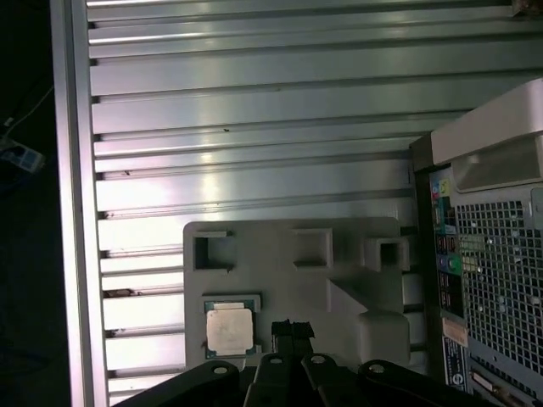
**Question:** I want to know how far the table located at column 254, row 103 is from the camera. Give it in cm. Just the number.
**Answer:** 34.6

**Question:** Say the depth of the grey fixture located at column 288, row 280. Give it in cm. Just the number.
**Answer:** 33.3

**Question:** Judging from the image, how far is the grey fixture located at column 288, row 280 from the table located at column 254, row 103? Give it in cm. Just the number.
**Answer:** 18.4

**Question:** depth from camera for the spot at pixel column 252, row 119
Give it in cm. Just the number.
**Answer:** 34.6

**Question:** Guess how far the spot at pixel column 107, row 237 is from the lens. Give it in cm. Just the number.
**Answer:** 33.7

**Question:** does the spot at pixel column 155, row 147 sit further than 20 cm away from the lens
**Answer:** Yes

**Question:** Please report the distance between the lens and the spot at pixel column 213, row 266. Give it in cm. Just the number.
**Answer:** 31.5

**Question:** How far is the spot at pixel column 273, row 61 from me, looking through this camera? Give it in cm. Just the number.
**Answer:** 34.9

